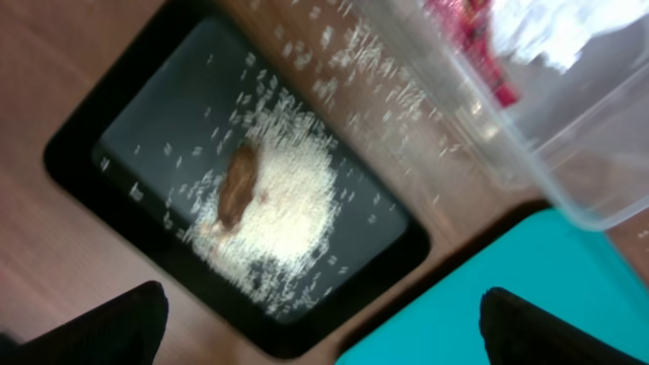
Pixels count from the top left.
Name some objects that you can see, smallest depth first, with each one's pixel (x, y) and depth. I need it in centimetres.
1. white crumpled plastic: [522, 30], 22.0 cm
2. red wrapper: [466, 22], 22.1 cm
3. brown oblong object: [236, 192], 26.9 cm
4. black tray: [157, 122], 27.4 cm
5. clear plastic container: [581, 134], 27.5 cm
6. turquoise lid: [575, 275], 32.1 cm

